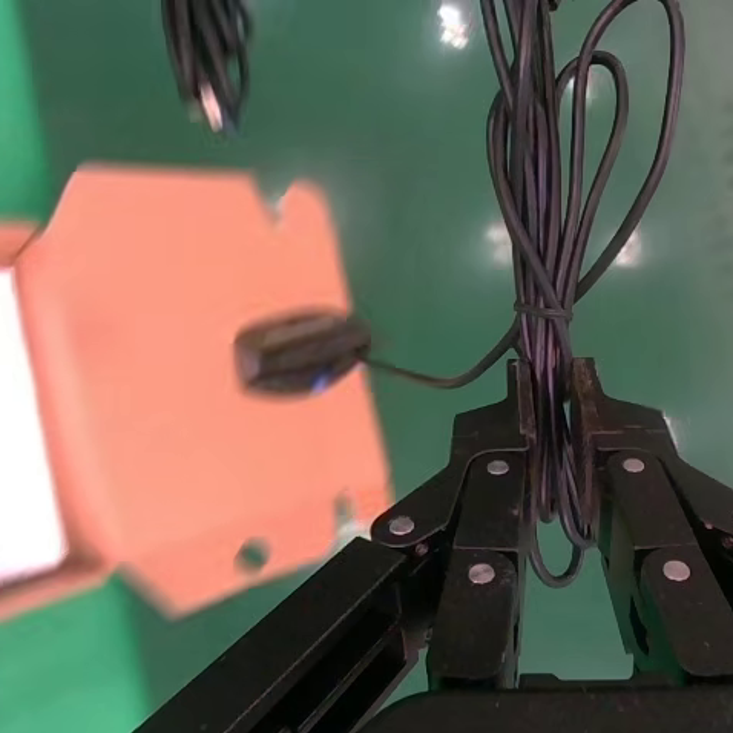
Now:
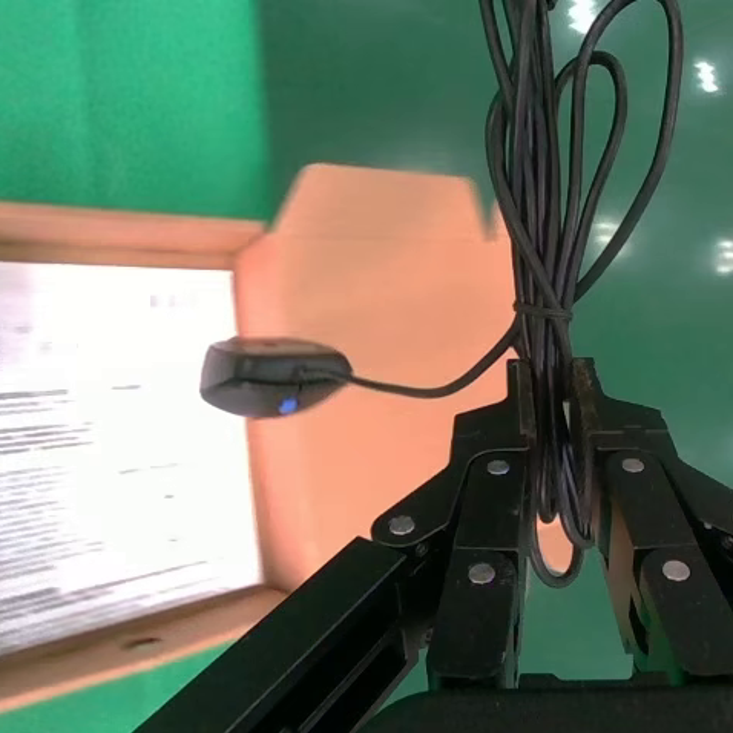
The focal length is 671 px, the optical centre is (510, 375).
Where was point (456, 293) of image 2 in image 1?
[250, 280]
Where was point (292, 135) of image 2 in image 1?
[76, 143]
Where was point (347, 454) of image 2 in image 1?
[142, 432]
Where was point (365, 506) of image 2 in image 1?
[165, 479]
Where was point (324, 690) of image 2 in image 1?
on the gripper
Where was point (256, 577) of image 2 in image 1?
[60, 558]
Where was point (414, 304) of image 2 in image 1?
[206, 291]
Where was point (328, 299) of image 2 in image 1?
[112, 290]
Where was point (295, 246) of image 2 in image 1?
[72, 242]
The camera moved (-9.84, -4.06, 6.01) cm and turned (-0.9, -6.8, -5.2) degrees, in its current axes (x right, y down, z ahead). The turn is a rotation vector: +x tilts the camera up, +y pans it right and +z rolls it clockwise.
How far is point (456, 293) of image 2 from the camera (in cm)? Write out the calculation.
Match in image 1: (250, 280)
Lens distortion: small
With the camera's turn undone = (250, 280) rotated by (0.9, 6.8, 5.2) degrees = (347, 254)
Parallax in x = 347 − 456 = -109 px
Pixels from centre = 347 − 510 = -163 px
Depth = (focal length × move right − pixels from centre × move ahead) ÷ parallax = (671 × (-9.84) − (-163) × 6.01) ÷ (-109) = (-6602.64 − (-979.63)) ÷ (-109) = -5623.01 ÷ (-109) = 51.6 cm
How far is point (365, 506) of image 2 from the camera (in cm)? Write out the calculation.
Match in image 1: (165, 479)
Lens distortion: small
With the camera's turn undone = (165, 479) rotated by (0.9, 6.8, 5.2) degrees = (254, 437)
Parallax in x = 254 − 365 = -111 px
Pixels from centre = 254 − 510 = -256 px
Depth = (focal length × move right − pixels from centre × move ahead) ÷ parallax = (671 × (-9.84) − (-256) × 6.01) ÷ (-111) = (-6602.64 − (-1538.56)) ÷ (-111) = -5064.08 ÷ (-111) = 45.6 cm
